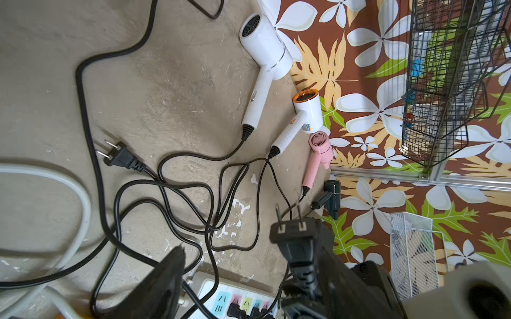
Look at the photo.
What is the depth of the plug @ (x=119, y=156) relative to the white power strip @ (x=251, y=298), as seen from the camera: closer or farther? Closer
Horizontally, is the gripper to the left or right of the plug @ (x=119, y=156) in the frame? Right
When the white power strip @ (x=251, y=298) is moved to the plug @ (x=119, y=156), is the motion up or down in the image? Up
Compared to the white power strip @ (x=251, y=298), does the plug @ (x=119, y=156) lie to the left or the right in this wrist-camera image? Left
